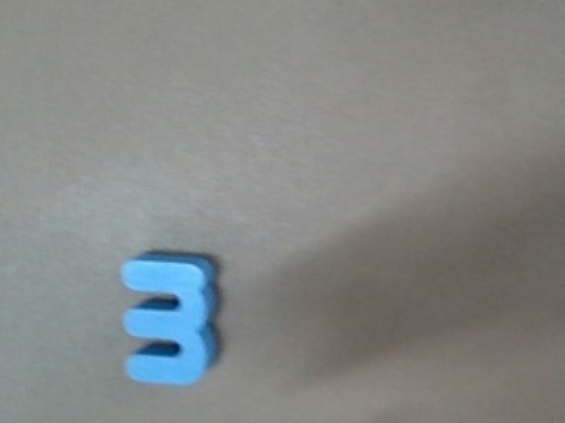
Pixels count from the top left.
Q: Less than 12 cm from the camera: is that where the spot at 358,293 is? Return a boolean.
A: False
